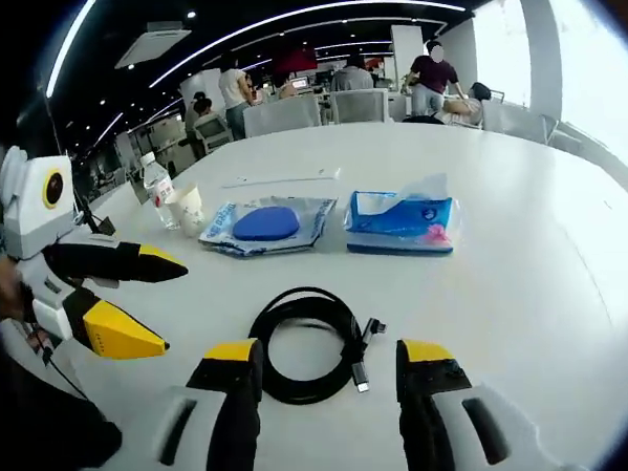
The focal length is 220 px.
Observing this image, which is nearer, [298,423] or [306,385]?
[298,423]

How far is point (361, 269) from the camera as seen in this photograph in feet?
0.83

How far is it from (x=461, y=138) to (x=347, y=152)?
454 mm

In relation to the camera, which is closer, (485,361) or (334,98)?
(485,361)

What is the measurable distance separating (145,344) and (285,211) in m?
0.29

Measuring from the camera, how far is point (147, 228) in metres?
0.49

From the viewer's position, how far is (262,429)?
12.9 cm

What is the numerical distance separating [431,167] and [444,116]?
1786 mm

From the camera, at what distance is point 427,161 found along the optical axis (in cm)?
47.6

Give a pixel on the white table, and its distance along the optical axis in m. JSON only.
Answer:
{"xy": [515, 229], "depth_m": 0.246}

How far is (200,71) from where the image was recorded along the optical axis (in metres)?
3.81

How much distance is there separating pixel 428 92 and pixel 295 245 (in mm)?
2749

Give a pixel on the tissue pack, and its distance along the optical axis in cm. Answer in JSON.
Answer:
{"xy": [402, 220], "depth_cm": 25.7}

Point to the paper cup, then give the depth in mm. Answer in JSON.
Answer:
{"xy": [189, 210], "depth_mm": 362}

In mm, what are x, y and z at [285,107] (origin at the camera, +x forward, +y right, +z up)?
(1137, -171, 746)

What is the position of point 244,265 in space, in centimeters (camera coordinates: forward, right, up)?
(29.4, -9.5, -4.1)

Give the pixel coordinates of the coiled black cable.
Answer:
(310, 344)

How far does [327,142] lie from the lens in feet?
2.31

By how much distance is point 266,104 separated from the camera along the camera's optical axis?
3.745 feet

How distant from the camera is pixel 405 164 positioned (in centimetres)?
47.0

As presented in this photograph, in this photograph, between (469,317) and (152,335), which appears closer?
(152,335)
